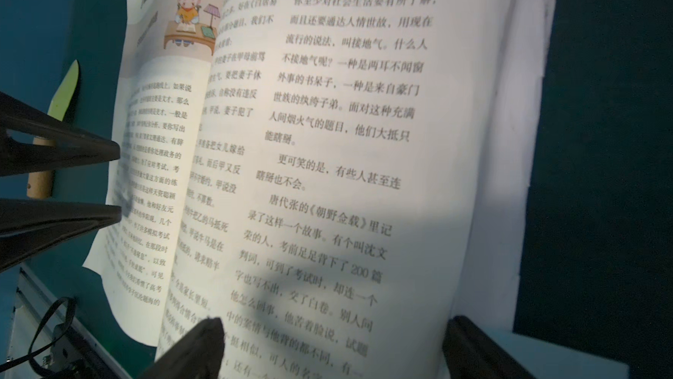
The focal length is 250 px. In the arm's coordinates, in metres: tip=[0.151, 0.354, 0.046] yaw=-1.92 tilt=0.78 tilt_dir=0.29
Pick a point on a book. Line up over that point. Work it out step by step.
Book: pixel (294, 174)
Going straight down, the gripper lands at: (343, 330)
Error right in the image ≈ -0.019 m
Error up in the image ≈ 0.060 m
Image right, in the arm's axes = (cos(yaw), sin(yaw)) = (cos(-1.92), sin(-1.92)) = (-0.342, -0.940)
Image up, in the arm's axes = (-sin(yaw), cos(yaw)) = (0.940, -0.342)
Move = error right × image right + error up × image up = -0.019 × (-0.342, -0.940) + 0.060 × (0.940, -0.342) = (0.063, -0.003) m
Target = tip + move = (0.151, 0.354) + (0.063, -0.003) = (0.214, 0.351) m
Length of the move = √(0.063² + (-0.003)²) = 0.063 m
Lined up before moving (within 0.02 m)? 0.063 ≥ 0.02, so no
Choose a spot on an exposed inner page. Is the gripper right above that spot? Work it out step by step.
Exposed inner page: pixel (173, 24)
Going straight down, the gripper lands at: (343, 330)
Error right in the image ≈ -0.130 m
Error up in the image ≈ 0.172 m
Image right, in the arm's axes = (cos(yaw), sin(yaw)) = (cos(-1.92), sin(-1.92)) = (-0.342, -0.940)
Image up, in the arm's axes = (-sin(yaw), cos(yaw)) = (0.940, -0.342)
Move = error right × image right + error up × image up = -0.130 × (-0.342, -0.940) + 0.172 × (0.940, -0.342) = (0.206, 0.063) m
Target = tip + move = (0.151, 0.354) + (0.206, 0.063) = (0.357, 0.417) m
Length of the move = √(0.206² + 0.063²) = 0.215 m
Lined up (within 0.02 m)? 0.215 ≥ 0.02, so no
